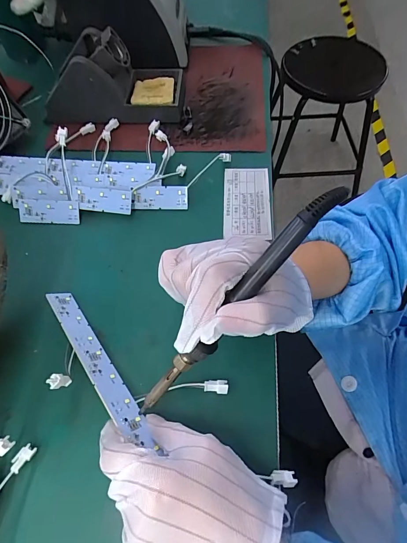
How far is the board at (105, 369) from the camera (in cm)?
27.2
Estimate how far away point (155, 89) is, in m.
0.433
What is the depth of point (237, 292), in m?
0.211
